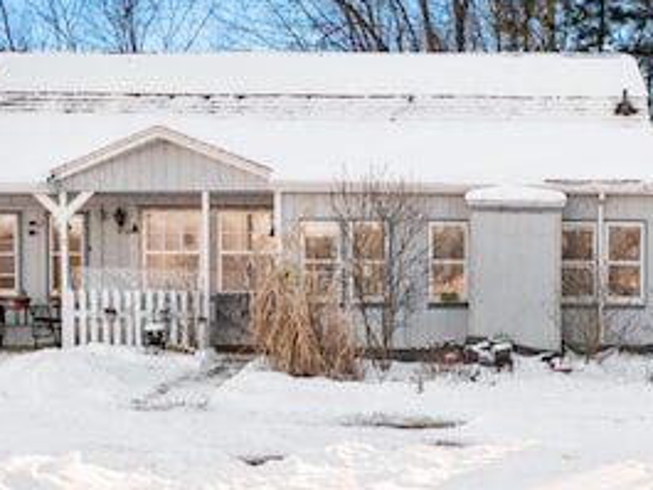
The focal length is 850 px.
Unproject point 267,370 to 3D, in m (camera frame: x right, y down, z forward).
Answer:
(-0.75, 1.64, 11.32)

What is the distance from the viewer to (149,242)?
52.3 feet

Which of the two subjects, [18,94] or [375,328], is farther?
[18,94]

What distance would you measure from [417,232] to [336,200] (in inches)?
54.0

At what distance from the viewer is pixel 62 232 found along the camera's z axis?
13.6m

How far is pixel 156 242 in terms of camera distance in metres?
15.9

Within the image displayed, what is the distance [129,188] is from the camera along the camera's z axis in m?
14.0

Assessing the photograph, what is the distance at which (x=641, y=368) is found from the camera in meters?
11.7

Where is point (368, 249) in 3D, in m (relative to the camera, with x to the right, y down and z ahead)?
(0.67, 0.07, 12.96)

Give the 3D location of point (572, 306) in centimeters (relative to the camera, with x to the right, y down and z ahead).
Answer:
(384, 95, 1287)

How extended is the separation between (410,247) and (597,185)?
3056 mm

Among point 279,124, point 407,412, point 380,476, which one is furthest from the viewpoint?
point 279,124

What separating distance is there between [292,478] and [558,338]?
677 cm

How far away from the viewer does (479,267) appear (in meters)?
12.5

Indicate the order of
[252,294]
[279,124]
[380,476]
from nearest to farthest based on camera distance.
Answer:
[380,476] → [252,294] → [279,124]

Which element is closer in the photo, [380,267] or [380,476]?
[380,476]

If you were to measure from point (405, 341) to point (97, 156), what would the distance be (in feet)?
18.7

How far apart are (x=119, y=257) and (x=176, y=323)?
8.77ft

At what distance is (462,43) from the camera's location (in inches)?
1022

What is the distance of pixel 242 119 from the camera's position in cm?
1701

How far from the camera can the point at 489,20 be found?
26.5 m

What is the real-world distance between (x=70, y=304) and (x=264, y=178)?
12.0 feet

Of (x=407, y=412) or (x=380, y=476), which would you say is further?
(x=407, y=412)
